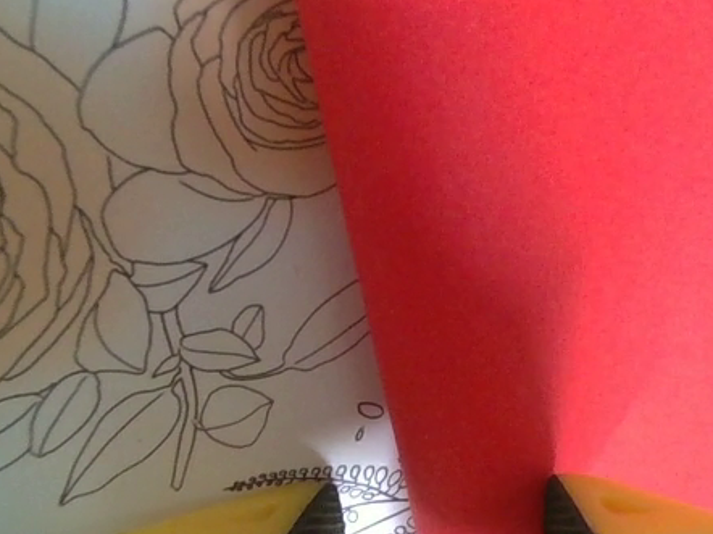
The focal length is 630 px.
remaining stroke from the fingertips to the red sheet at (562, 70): 1.4 cm
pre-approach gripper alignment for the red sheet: right by 1.5 cm, then up by 6.0 cm
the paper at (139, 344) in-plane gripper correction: left by 3.5 cm, then up by 3.3 cm
